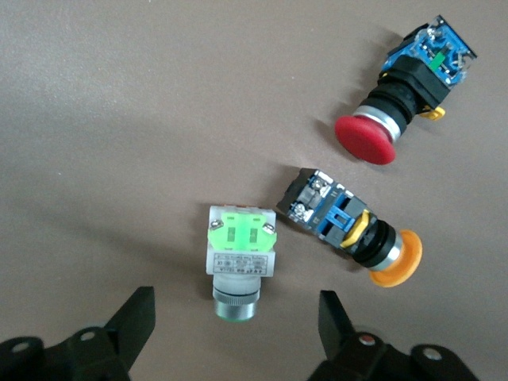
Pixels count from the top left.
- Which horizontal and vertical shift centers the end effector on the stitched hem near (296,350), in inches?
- The camera can't see the stitched hem from here.
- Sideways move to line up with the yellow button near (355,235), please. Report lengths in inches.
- 2.4 in to the right
